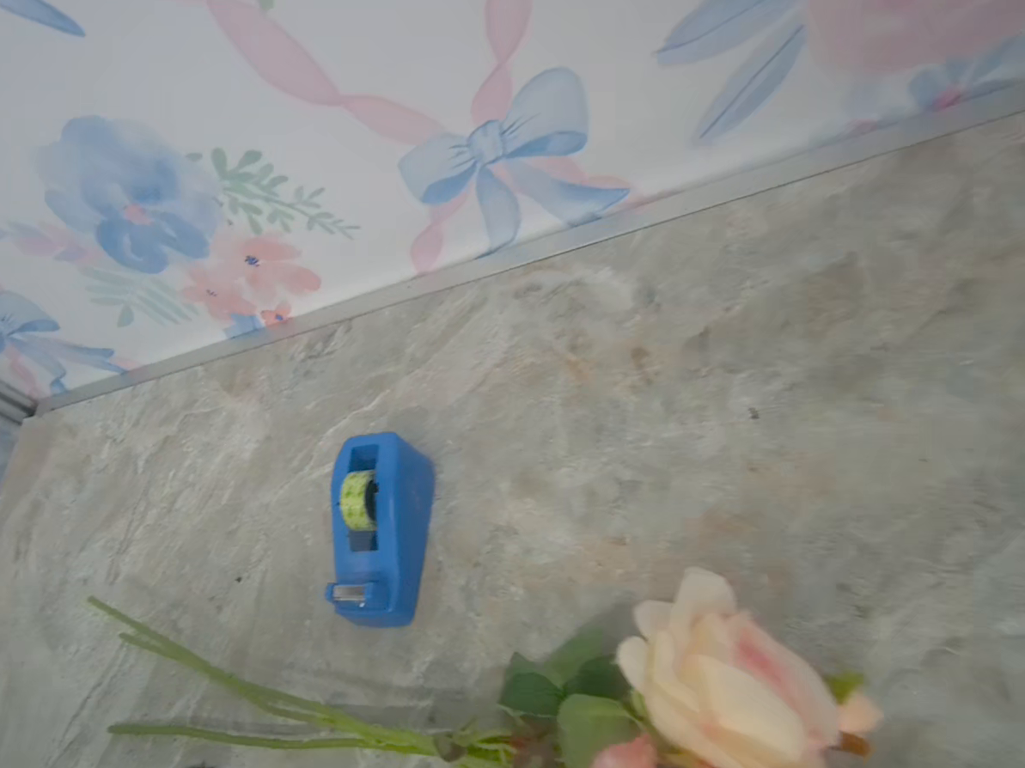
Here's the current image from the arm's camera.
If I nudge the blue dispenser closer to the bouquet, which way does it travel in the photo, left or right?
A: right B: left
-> A
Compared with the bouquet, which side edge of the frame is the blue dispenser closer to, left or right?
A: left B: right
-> A
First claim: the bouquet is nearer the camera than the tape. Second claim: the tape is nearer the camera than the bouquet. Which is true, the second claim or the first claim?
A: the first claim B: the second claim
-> A
